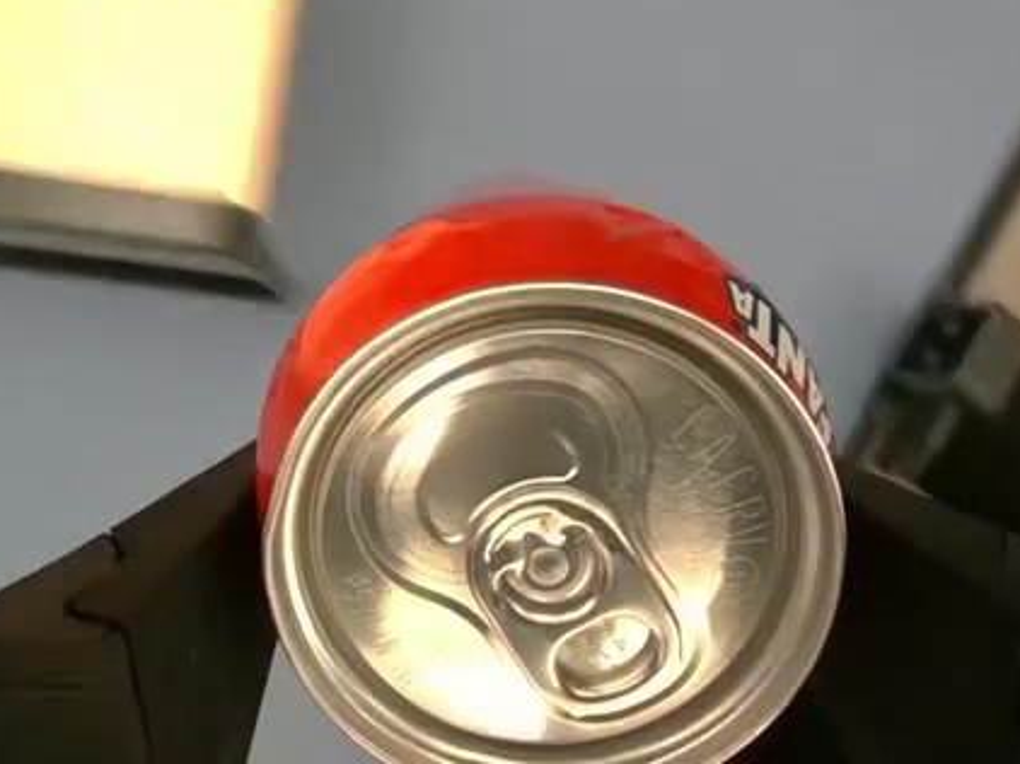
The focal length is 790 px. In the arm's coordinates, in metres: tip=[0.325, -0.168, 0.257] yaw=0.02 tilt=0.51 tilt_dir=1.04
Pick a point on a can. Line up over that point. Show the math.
Can: pixel (549, 477)
Where the gripper would land: (530, 474)
Error right in the picture ≈ -0.009 m (as if seen from straight overhead; perspective puts the point's pixel right of the landing spot)
Error up in the picture ≈ 0.002 m
Picture right, in the arm's axes = (cos(yaw), sin(yaw)) = (cos(0.02), sin(0.02)) = (1.000, 0.020)
Picture up, in the arm's axes = (-sin(yaw), cos(yaw)) = (-0.020, 1.000)
Move = error right × picture right + error up × picture up = -0.009 × (1.000, 0.020) + 0.002 × (-0.020, 1.000) = (-0.009, 0.002) m
Goal = tip + move = (0.325, -0.168) + (-0.009, 0.002) = (0.316, -0.166) m
Distance to move = √((-0.009)² + 0.002²) = 0.009 m
Lined up already (within 0.02 m)? 0.009 < 0.02, so yes
